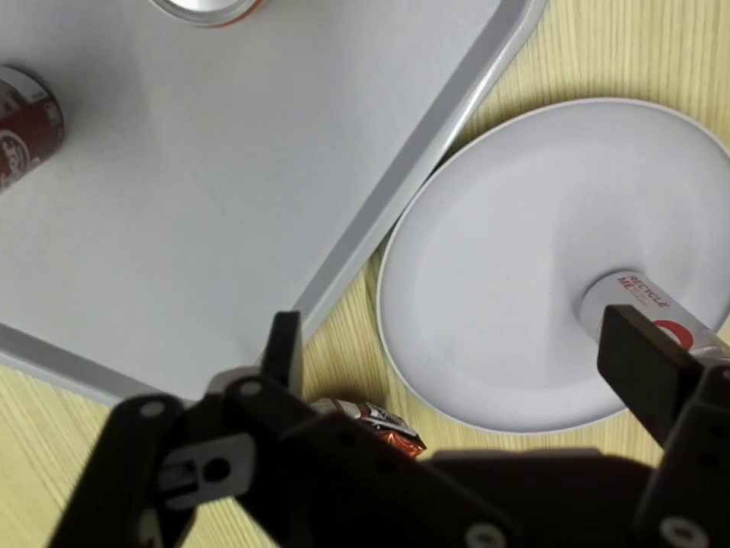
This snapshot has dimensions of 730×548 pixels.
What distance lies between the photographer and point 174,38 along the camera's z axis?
0.306 meters

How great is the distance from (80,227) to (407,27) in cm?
23.8

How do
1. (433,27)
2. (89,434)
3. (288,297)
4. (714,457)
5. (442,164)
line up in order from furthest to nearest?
(89,434)
(288,297)
(442,164)
(433,27)
(714,457)

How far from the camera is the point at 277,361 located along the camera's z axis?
0.128 meters

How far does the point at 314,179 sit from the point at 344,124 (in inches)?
1.55

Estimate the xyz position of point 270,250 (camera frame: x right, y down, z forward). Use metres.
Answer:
(-0.064, -0.016, 0.373)

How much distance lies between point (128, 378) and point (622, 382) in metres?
0.360

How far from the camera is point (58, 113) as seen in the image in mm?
311

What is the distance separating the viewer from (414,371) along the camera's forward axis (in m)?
0.423

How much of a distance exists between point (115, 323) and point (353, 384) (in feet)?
0.597

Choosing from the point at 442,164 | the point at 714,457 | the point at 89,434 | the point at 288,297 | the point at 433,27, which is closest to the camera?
the point at 714,457

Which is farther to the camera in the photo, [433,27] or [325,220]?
[325,220]

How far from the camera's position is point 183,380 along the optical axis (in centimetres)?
41.6

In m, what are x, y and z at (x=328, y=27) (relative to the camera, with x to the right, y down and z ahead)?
(-0.021, -0.139, 0.311)

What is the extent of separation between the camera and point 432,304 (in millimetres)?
405

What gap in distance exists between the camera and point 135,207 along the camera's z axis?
35.0 cm

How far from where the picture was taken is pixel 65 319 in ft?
1.255

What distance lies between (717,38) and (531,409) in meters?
0.288

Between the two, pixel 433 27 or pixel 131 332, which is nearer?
pixel 433 27

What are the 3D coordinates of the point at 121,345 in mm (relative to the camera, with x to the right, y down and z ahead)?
(-177, 51, 397)

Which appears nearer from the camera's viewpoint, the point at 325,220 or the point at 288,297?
the point at 325,220

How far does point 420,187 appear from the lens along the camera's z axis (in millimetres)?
346

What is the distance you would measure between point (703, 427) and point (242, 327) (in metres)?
0.340
